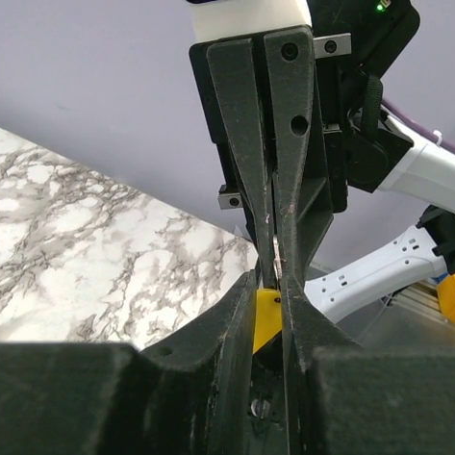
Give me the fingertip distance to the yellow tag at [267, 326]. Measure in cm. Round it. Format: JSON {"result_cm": 2}
